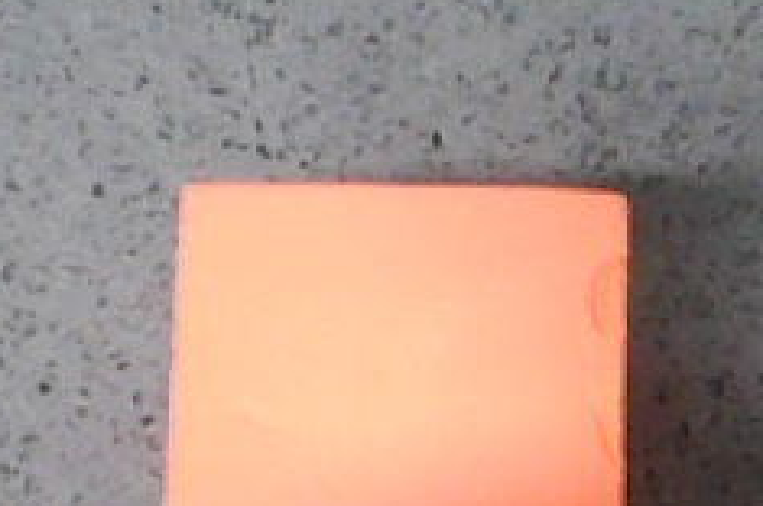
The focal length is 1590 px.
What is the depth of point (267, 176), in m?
0.279
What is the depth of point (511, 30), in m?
0.282
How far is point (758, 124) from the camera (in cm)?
27.8
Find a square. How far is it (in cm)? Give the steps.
Location: (397, 413)
Endpoints: (170, 404), (624, 418)
Span in pixels = √((624 - 170)² + (418 - 404)²) = 454 px
True span ≈ 6.0 cm
Depth = focal length · true span / span in pixels = 1590 · 6.0 / 454 = 21.0 cm
